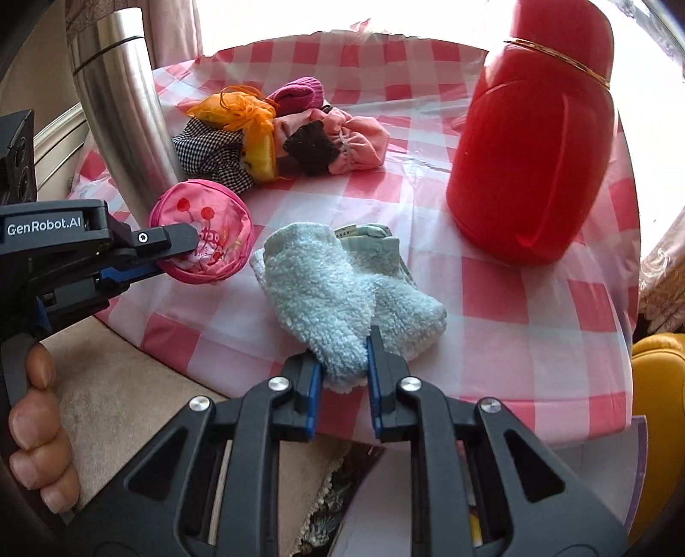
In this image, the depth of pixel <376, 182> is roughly 26.2 cm.
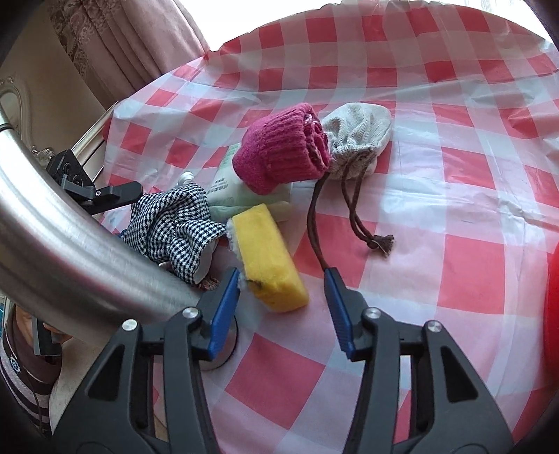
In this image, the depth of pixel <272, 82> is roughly 38.1 cm.
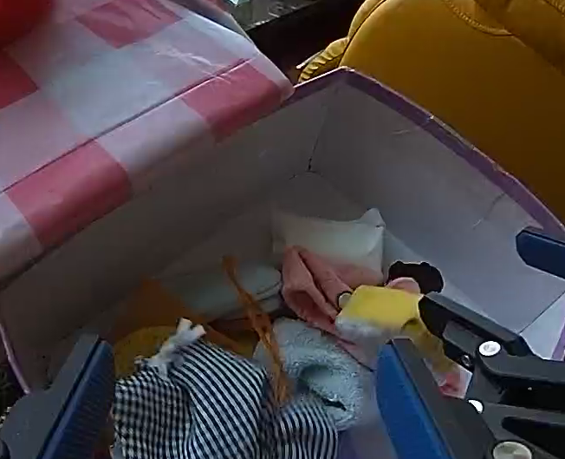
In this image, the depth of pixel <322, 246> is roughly 38.5 cm.
